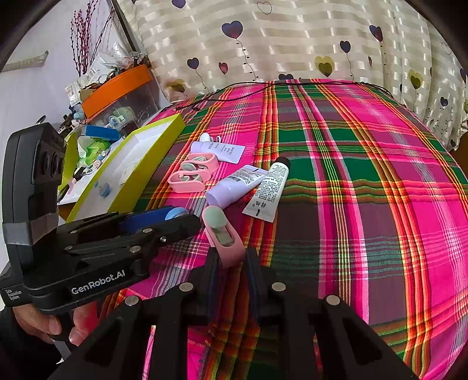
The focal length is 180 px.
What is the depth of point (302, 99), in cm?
30.7
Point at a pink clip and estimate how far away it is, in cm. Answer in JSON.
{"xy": [190, 185], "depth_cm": 19.3}
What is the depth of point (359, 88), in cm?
31.9
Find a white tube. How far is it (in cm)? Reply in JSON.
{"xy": [262, 206], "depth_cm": 15.3}
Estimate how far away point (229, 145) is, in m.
0.23
